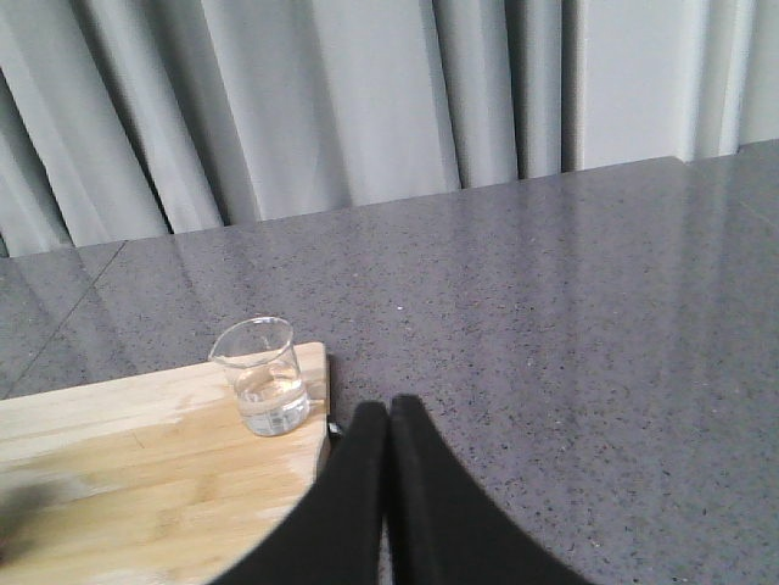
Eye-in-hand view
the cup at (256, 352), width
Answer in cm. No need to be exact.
4 cm

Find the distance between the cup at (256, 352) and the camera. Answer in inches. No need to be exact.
15 in

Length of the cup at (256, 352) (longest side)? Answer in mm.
76 mm

